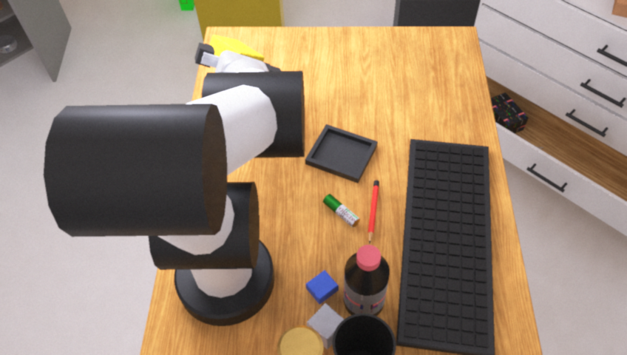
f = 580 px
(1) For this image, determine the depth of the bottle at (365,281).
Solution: 72.6 cm
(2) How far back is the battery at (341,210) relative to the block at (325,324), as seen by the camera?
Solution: 12.6 cm
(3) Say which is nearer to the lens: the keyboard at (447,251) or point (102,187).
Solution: point (102,187)
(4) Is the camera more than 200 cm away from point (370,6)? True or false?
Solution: true
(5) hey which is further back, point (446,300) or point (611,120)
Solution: point (611,120)
